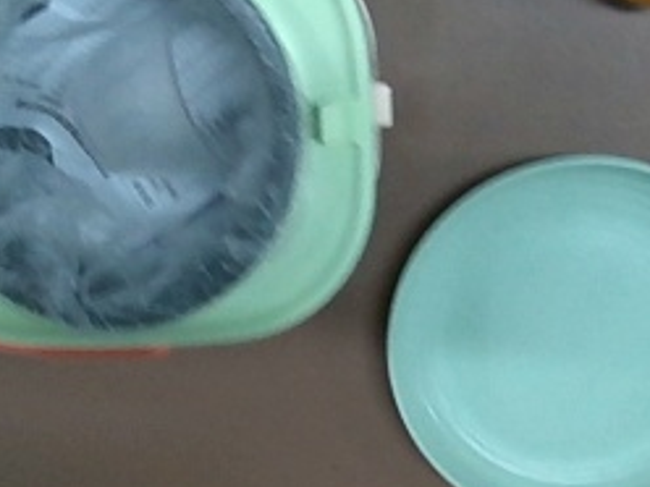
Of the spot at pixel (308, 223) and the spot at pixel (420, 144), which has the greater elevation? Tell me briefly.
The spot at pixel (308, 223) is higher.
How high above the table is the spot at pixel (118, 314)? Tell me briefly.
It's 18.2 centimeters up.
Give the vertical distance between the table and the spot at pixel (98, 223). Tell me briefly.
Its height is 18.5 centimeters.
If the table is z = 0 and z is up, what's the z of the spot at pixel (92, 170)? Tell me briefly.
Its height is 18.6 centimeters.
